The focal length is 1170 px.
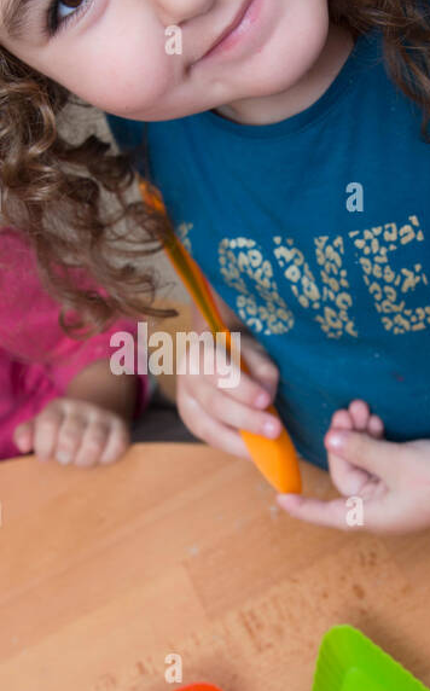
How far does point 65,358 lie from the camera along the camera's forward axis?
3.43ft

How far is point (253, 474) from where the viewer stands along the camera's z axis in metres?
0.79

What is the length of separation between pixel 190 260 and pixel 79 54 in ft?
0.96

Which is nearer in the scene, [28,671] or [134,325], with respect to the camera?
[28,671]

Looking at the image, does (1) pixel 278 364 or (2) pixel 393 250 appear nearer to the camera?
(2) pixel 393 250

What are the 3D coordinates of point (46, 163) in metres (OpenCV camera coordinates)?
(-0.11, -0.11, 0.74)

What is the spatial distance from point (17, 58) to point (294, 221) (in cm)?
19

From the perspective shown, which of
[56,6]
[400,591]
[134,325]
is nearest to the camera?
[56,6]

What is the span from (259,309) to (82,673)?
0.28m

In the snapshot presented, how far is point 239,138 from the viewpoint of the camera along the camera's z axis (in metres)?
0.72

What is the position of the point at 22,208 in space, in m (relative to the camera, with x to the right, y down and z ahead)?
(-0.13, -0.09, 0.77)

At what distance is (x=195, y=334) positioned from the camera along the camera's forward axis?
0.90 meters

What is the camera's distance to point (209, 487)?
31.4 inches

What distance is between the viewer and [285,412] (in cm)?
90

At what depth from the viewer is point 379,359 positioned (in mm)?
790

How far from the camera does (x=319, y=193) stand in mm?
709

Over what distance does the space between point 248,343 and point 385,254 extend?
0.18m

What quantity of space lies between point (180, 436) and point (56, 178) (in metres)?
0.39

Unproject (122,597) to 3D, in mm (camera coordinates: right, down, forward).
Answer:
(-60, 162, 748)

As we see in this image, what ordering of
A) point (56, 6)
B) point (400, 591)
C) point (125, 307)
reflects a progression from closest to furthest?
1. point (56, 6)
2. point (400, 591)
3. point (125, 307)

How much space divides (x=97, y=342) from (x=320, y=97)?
0.42 m

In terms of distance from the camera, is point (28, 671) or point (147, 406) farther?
point (147, 406)

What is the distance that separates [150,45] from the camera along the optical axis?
55cm
